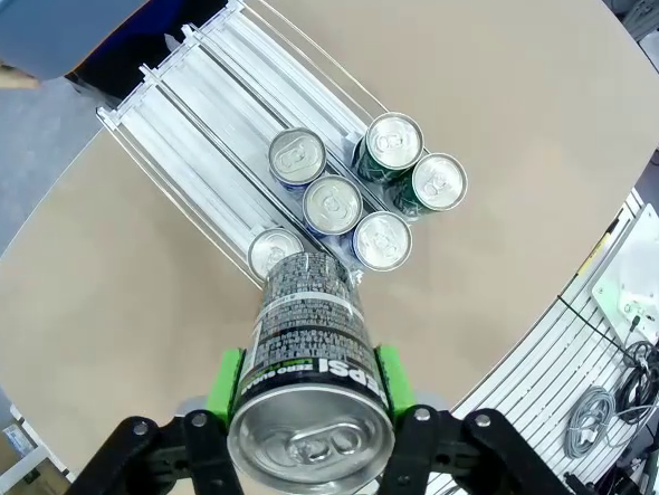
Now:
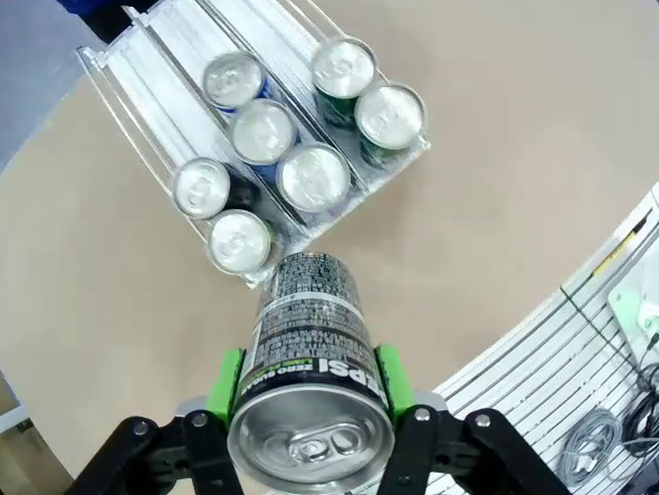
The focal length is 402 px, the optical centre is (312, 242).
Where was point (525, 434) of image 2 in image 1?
[533, 419]
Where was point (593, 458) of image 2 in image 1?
[594, 430]
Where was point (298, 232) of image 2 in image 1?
hidden
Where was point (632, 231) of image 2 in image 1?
[607, 232]
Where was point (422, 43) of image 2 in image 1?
[429, 91]
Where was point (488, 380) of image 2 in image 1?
[497, 379]
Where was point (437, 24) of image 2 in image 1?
[440, 72]
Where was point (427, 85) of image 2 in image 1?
[437, 132]
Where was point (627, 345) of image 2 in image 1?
[611, 330]
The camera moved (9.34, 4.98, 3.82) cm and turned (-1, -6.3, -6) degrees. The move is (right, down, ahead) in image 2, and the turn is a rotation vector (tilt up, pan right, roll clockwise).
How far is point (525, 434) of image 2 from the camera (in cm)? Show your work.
Match in image 1: (533, 419)
Lens distortion: too large to triangulate
Estimated depth ≈ 54.0 cm
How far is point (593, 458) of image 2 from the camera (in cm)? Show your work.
Match in image 1: (594, 430)
Lens distortion: too large to triangulate
Estimated depth ≈ 51.6 cm
